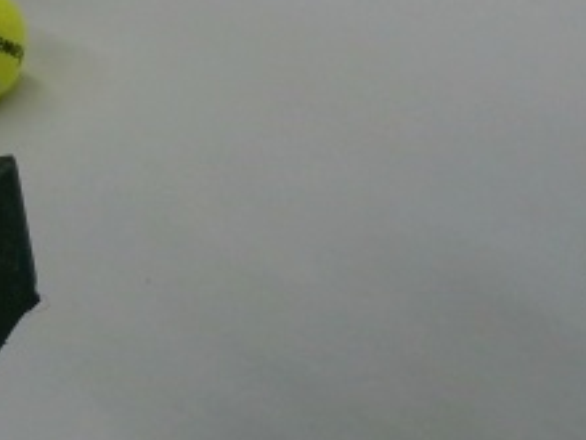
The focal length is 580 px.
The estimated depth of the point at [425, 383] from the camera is 183 mm.
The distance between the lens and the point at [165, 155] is 249 mm.
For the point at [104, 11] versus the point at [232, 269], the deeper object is the point at [104, 11].
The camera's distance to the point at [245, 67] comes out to 294 mm.
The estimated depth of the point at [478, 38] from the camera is 315 mm.
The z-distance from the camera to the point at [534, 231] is 224 mm.
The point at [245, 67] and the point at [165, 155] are 75 mm apart.
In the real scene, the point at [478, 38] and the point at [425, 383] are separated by 209 mm, point to point.
